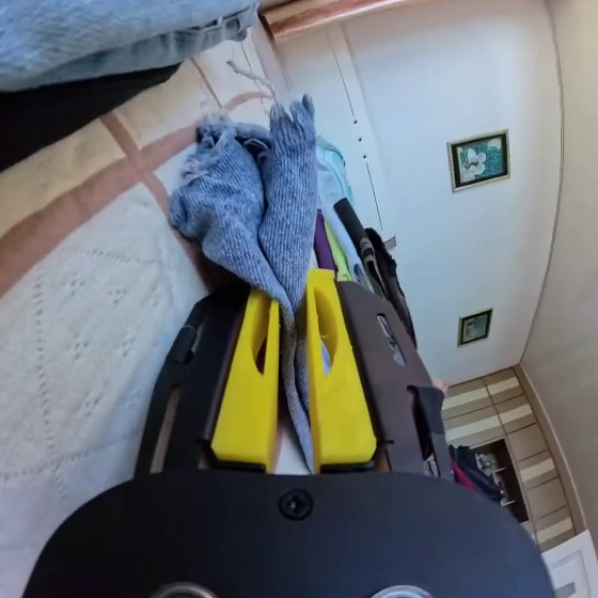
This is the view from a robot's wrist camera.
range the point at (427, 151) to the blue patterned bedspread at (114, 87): blue patterned bedspread not visible
